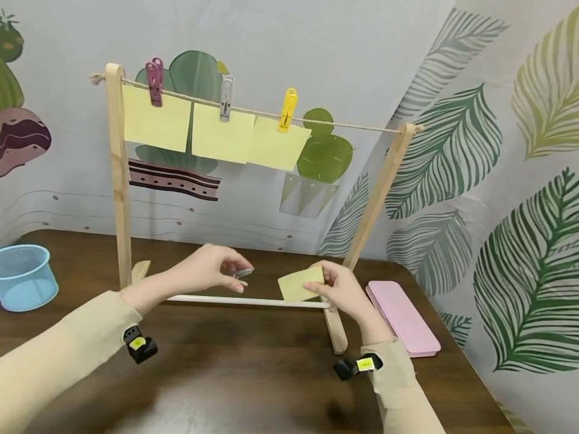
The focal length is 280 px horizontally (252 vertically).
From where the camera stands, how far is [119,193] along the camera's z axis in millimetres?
401

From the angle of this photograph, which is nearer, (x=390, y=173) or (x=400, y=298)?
(x=390, y=173)

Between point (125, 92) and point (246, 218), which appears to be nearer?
point (125, 92)

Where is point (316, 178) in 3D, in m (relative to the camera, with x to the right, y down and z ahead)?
(0.060, -0.095, 0.626)

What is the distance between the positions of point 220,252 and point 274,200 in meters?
0.279

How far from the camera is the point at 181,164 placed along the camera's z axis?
587 millimetres

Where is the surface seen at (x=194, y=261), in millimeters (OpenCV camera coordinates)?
(-132, 69, 394)

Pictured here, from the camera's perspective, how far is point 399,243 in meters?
0.808

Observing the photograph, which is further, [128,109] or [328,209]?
[328,209]

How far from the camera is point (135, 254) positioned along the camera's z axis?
0.703 metres

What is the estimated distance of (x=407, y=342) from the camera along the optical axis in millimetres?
591

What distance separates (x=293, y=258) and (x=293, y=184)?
0.982 feet

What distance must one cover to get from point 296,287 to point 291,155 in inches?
9.61

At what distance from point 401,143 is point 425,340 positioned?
1.528 feet

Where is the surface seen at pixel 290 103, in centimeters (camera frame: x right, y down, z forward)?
(0.1, -15.3, 34.4)

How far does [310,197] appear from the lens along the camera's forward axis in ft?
2.171

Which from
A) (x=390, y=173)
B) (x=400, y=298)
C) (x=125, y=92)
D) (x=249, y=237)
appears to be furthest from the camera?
(x=249, y=237)

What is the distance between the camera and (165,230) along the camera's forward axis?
71.2 cm

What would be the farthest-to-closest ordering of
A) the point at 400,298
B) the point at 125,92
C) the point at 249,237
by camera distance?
the point at 249,237 → the point at 400,298 → the point at 125,92

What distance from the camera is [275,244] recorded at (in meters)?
0.777

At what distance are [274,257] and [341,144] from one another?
0.425m

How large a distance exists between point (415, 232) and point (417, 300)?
0.197 metres

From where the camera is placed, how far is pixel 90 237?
68.9 cm
